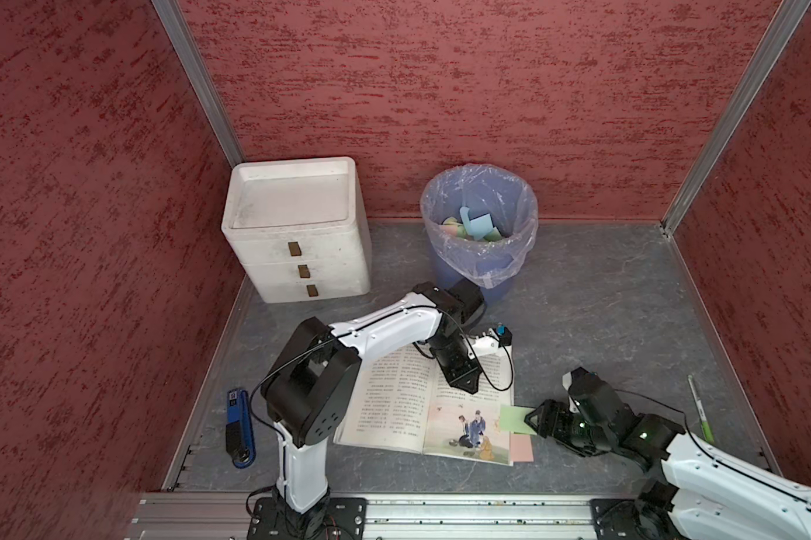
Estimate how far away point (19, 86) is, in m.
0.548
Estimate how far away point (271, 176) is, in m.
0.973
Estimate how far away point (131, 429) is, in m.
0.748
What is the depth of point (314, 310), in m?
1.031
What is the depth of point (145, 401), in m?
0.779
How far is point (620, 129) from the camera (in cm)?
103.2
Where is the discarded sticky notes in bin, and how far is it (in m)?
(479, 226), 1.031 m
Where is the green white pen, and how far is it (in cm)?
(704, 424), 86.4 cm
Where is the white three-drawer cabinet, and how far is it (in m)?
(300, 226), 0.879 m
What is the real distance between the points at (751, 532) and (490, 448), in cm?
41.6
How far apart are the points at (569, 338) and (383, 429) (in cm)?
46.9
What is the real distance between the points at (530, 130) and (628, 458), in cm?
74.1
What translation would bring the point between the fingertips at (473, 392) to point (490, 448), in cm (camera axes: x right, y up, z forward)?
3.2, -10.1, -2.1
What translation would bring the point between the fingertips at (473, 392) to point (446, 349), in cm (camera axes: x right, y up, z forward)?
-5.4, 10.5, -9.5
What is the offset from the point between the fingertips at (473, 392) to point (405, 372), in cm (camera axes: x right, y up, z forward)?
-14.2, 2.4, 5.7
